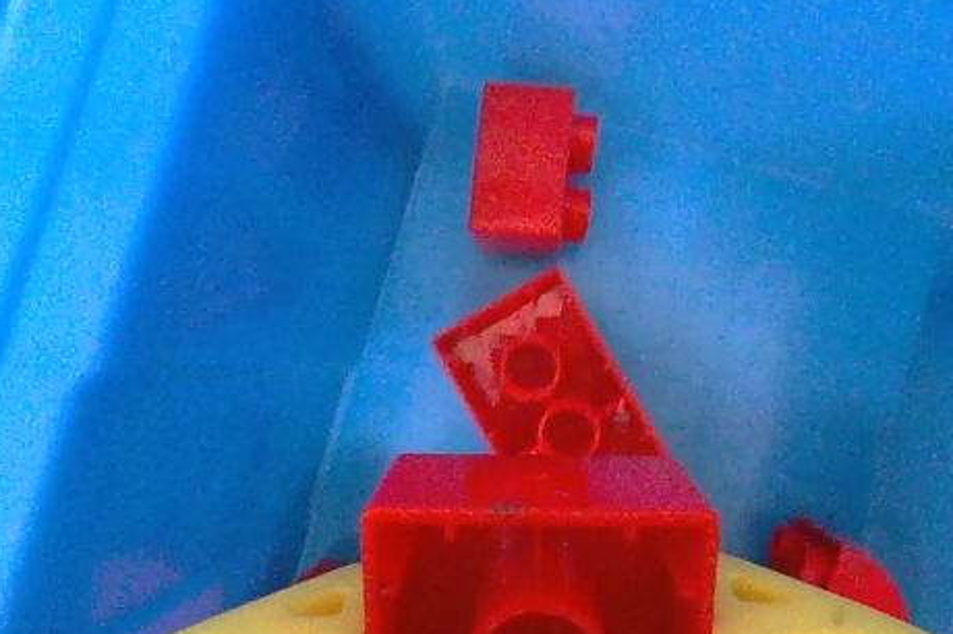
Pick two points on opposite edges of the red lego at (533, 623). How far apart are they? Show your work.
Physical span ≈ 3.0 cm
Endpoints: (367, 623), (711, 623)
Span in the image = 711 - 367 = 344 px
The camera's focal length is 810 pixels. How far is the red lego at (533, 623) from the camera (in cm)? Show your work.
Distance = focal length * physical span / span in the image = 810 * 3.0 / 344 = 7.1 cm
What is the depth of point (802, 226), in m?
0.19
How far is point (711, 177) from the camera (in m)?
0.19
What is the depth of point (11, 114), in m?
0.09
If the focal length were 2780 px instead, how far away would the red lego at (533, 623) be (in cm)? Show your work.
Distance = focal length * physical span / span in the image = 2780 * 3.0 / 344 = 24.2 cm
